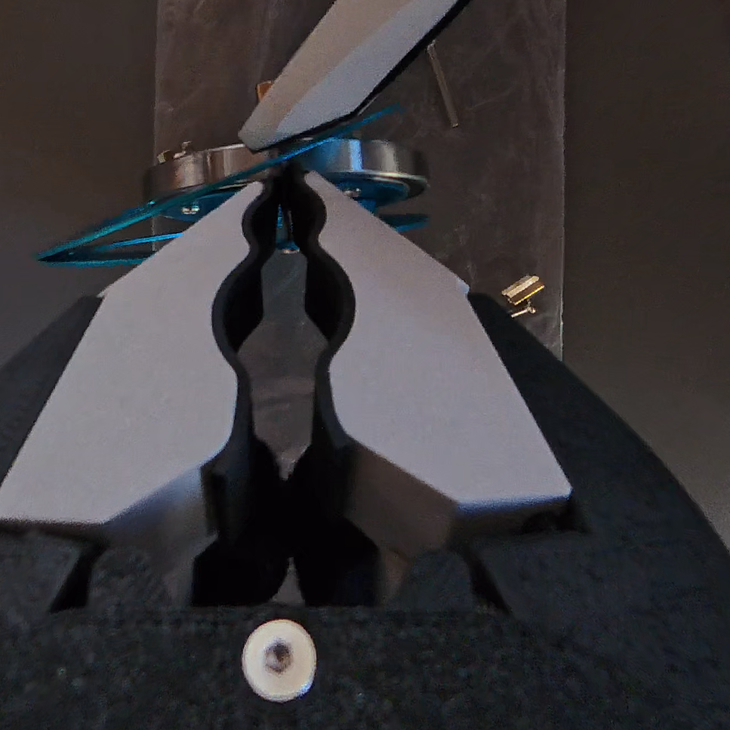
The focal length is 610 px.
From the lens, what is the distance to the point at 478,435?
3.11 inches

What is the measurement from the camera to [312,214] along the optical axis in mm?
118

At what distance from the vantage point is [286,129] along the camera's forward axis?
0.13 m

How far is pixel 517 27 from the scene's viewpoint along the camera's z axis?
9.76 inches

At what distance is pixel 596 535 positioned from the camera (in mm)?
71

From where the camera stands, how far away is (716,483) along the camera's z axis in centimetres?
30.5

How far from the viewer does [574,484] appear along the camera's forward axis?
75 mm

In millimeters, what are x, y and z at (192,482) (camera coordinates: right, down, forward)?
(-20, 12, 71)

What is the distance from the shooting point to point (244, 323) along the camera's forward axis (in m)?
0.10

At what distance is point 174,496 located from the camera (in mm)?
69

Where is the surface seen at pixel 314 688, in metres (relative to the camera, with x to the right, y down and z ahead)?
(-0.005, 0.025, 0.056)

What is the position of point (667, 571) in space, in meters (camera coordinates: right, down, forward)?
(0.029, 0.019, 0.069)
